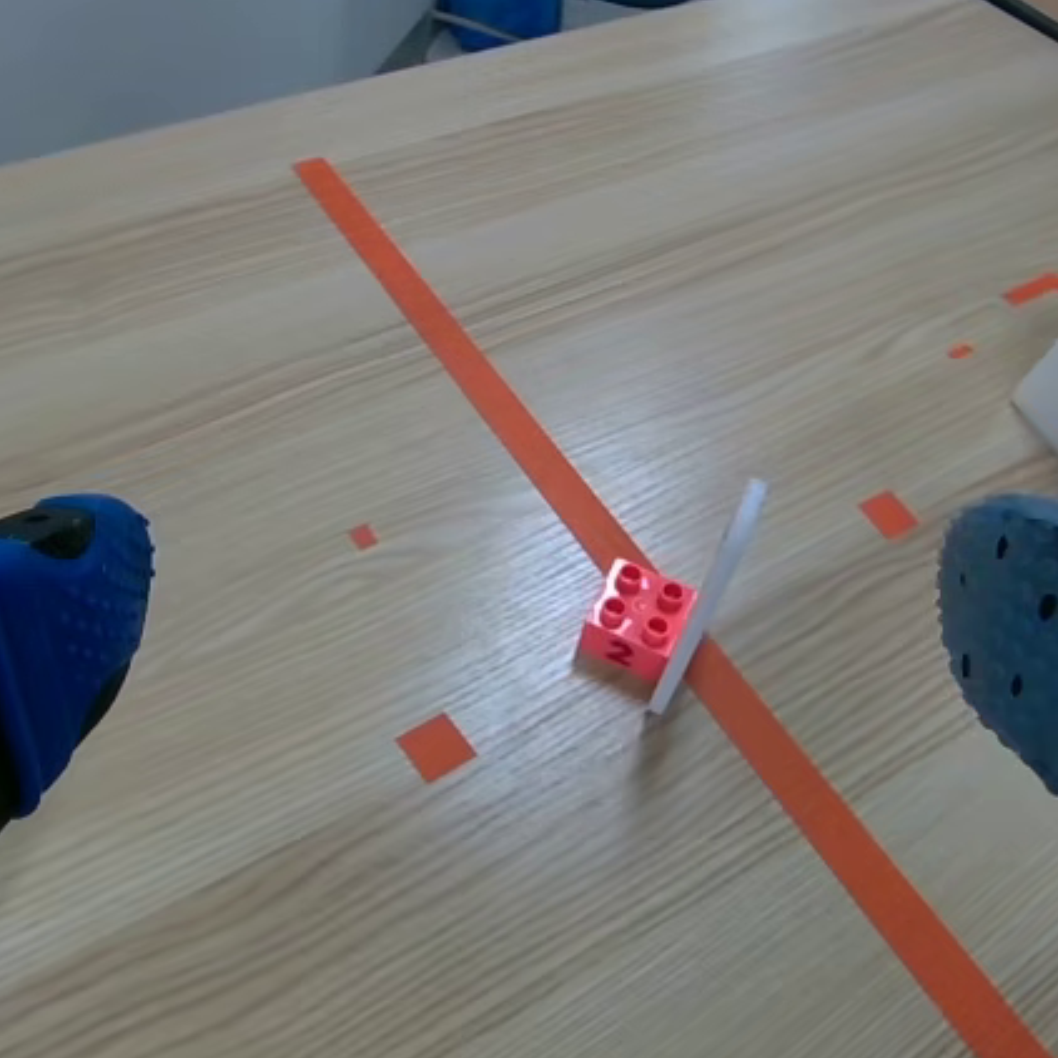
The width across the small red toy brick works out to 29 millimeters.
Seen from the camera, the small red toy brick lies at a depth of 345 millimeters.
